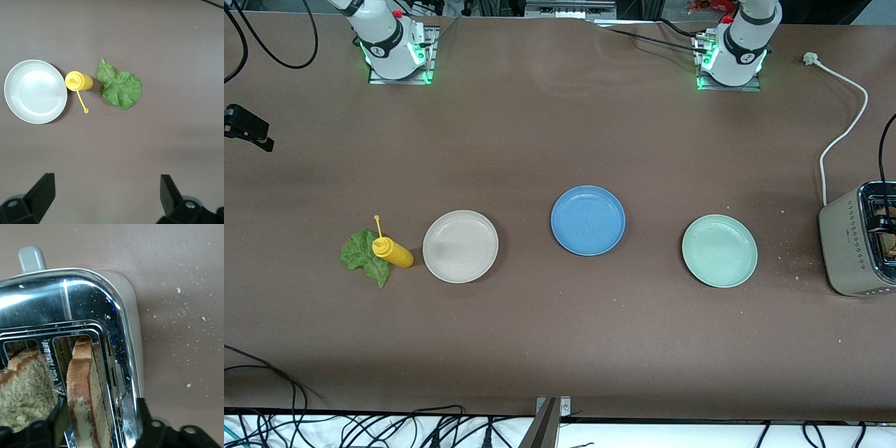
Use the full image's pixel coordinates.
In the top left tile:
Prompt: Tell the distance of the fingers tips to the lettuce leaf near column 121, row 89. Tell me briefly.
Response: The lettuce leaf near column 121, row 89 is located 422 mm from the end effector's fingertips.

